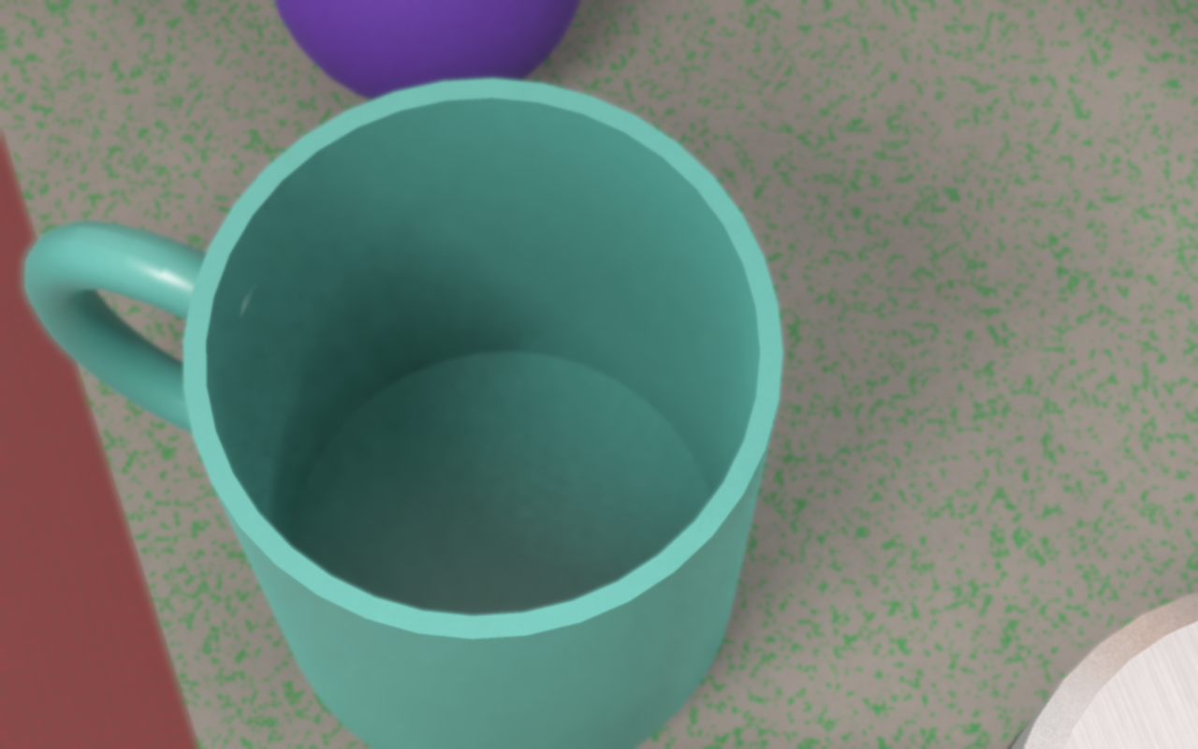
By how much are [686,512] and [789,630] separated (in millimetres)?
26

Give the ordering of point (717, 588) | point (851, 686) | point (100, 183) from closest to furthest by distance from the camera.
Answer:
1. point (717, 588)
2. point (851, 686)
3. point (100, 183)

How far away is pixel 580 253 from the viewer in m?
0.369

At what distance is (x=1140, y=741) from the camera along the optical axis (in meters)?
0.285

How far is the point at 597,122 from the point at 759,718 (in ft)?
0.394

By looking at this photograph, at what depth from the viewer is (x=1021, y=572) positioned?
0.406 m

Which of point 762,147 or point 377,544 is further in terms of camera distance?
point 762,147

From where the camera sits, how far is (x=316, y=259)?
0.349 meters

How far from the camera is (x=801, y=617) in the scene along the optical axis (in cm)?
40.3

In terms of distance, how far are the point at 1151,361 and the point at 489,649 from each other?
0.165 metres

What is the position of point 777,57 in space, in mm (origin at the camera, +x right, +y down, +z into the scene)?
(33, -59, 441)

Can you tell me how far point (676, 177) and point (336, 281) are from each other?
0.211ft

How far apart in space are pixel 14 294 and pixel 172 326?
0.889 metres

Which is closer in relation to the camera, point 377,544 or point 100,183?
point 377,544

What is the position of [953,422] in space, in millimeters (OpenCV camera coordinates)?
(62, 8, 416)

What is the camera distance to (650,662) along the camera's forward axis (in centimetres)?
34.2

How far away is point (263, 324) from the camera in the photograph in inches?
13.57

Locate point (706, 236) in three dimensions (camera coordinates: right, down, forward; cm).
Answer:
(1.5, -1.9, 32.9)

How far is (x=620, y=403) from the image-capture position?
412 mm

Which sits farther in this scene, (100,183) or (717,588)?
(100,183)

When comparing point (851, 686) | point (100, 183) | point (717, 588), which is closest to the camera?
point (717, 588)

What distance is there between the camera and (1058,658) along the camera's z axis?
1.316 ft

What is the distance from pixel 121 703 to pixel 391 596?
836mm
